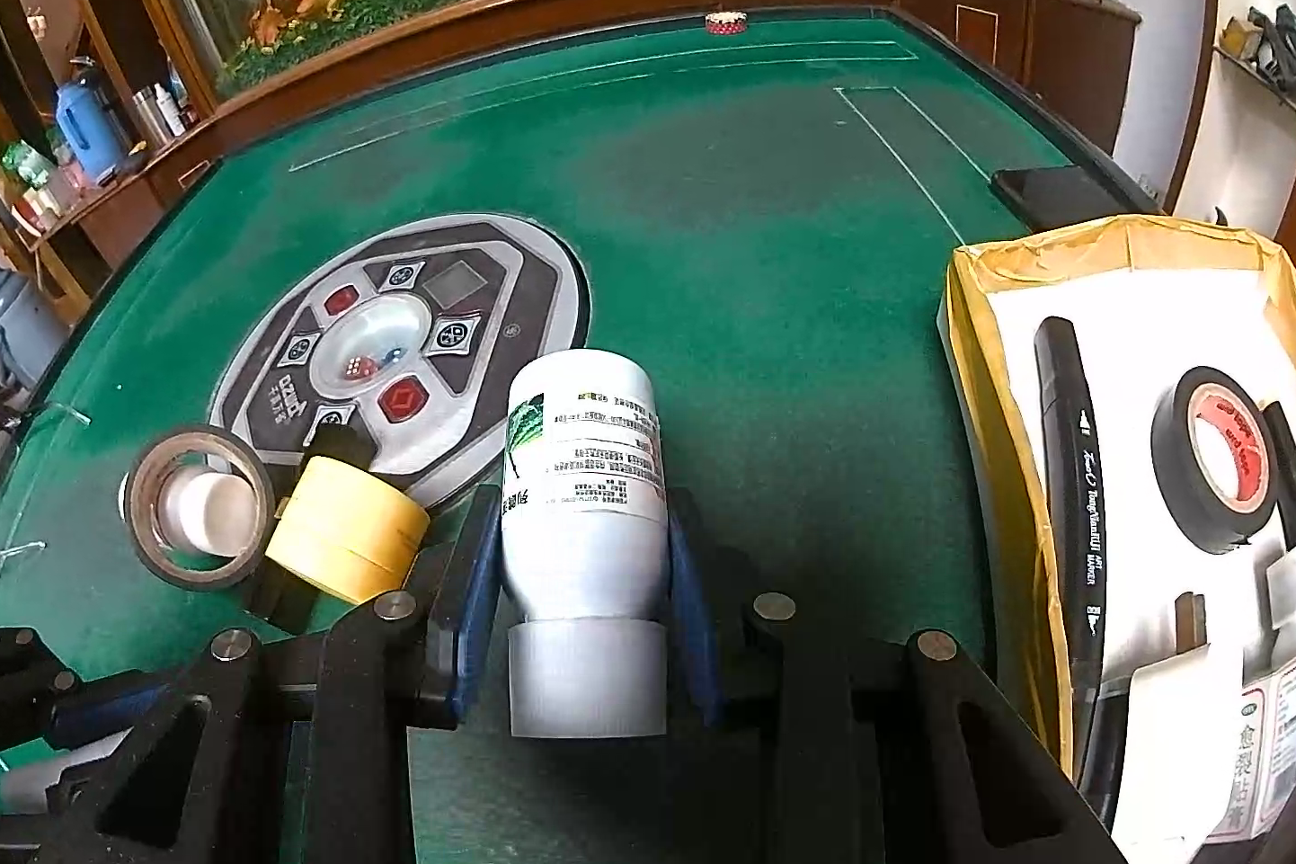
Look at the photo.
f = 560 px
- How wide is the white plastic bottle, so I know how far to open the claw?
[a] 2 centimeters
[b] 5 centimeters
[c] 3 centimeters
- c
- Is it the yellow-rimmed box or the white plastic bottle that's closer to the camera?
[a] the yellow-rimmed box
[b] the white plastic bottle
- b
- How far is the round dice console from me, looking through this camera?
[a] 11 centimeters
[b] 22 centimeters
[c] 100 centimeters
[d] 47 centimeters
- b
